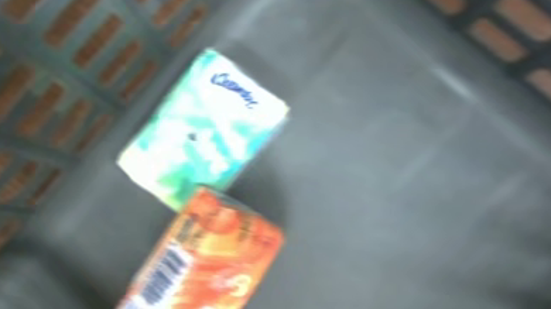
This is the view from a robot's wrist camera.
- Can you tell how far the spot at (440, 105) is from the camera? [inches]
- about 10.0 inches
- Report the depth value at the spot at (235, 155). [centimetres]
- about 22.0 centimetres
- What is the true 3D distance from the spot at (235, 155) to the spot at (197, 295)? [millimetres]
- about 68 millimetres
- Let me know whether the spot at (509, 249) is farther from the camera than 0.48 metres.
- no
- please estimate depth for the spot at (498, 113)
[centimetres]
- about 25.1 centimetres
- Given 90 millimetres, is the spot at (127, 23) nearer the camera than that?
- no
